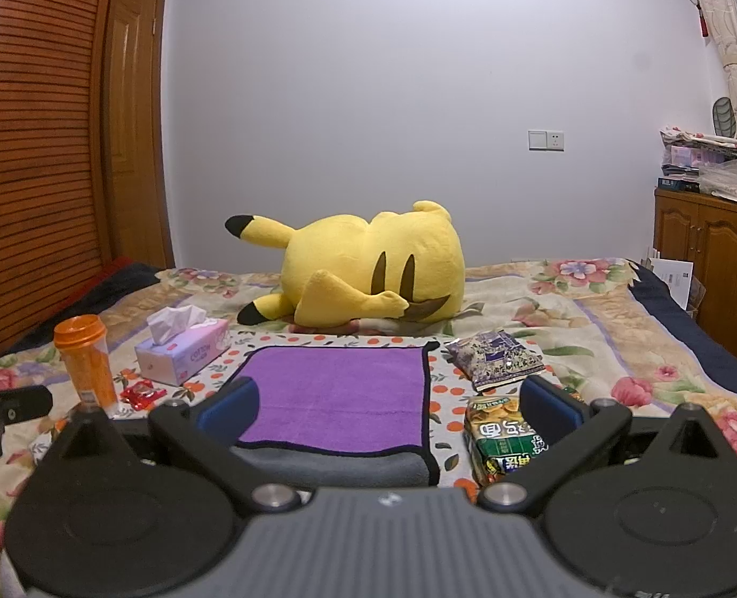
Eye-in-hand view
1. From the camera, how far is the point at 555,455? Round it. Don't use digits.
Seven centimetres.
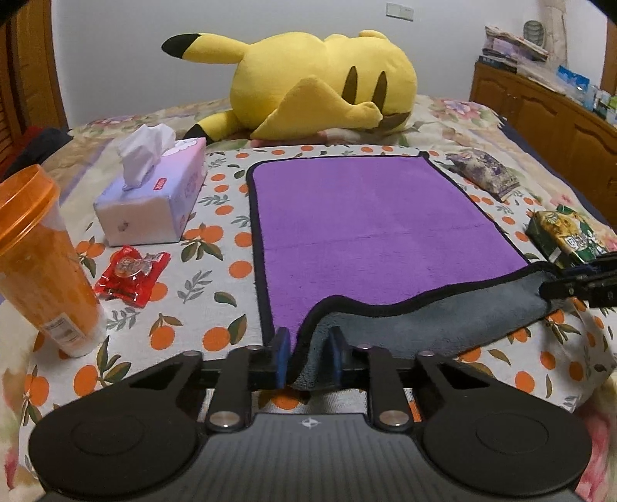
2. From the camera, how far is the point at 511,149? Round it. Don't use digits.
Sixty-three centimetres.
